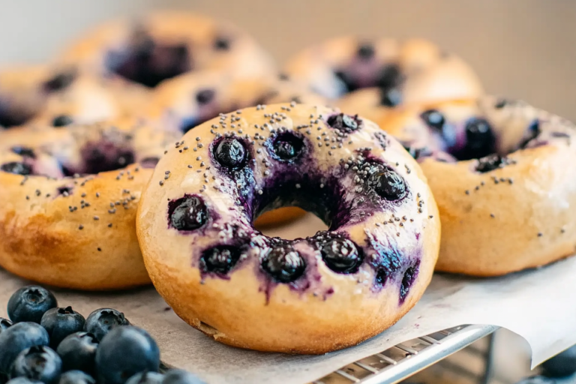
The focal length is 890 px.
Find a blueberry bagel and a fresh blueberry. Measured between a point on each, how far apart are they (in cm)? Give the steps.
Blueberry bagel: pixel (280, 269), depth ≈ 26.6 cm
Fresh blueberry: pixel (30, 304), depth ≈ 28.9 cm
Offset across the image ≈ 8.2 cm
Depth offset = 28.9 − 26.6 = 2.3 cm
Total distance = √(offset across the image² + depth offset²) = √(8.2² + 2.3²) = 8.5 cm
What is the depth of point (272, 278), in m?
0.267
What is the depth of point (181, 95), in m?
0.406
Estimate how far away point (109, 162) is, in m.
0.357
